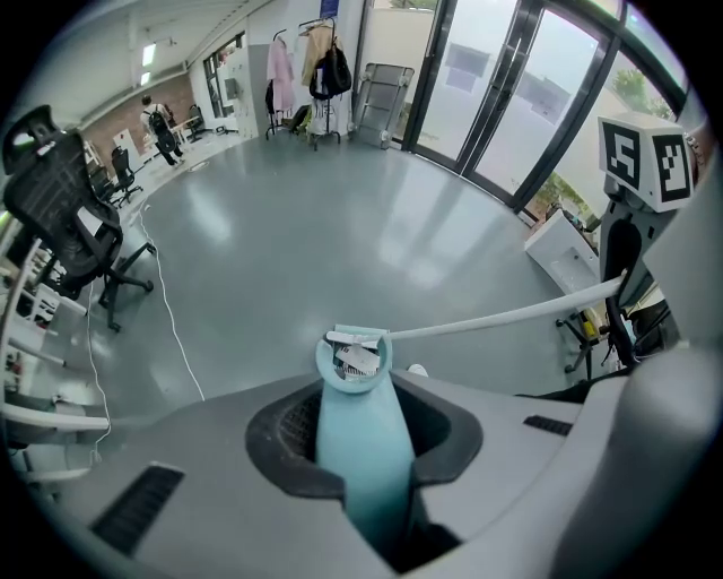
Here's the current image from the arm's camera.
The estimated depth of point x=408, y=247 from the camera is 104cm.
Point x=308, y=212 lies at a distance from point x=408, y=247 of about 70cm.
In this photo, of point x=388, y=200 and point x=308, y=212, the more distant one is point x=388, y=200.
Measured from the camera, point x=459, y=244 is 113cm away.
The estimated depth of point x=330, y=180 from the camera is 131cm.
Measured from the camera, point x=447, y=233 is 117cm away.
The distance from the camera to point x=297, y=205 is 110cm.
